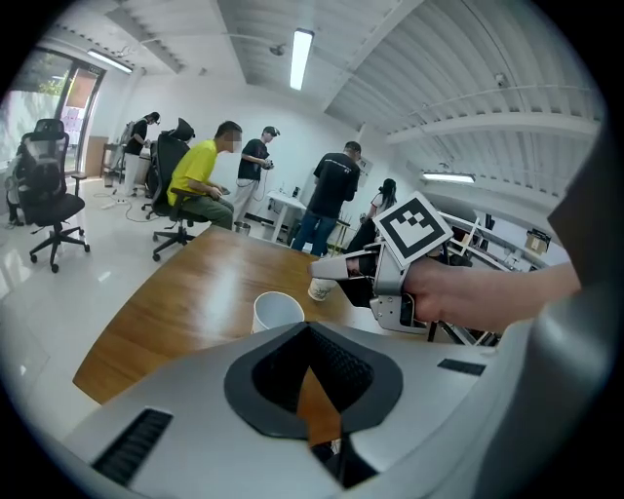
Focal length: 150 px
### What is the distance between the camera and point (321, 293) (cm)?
37.6

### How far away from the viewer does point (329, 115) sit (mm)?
2470

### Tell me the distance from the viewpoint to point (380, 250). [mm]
150

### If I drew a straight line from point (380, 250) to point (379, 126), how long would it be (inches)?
146.5

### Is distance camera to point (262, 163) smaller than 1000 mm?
no

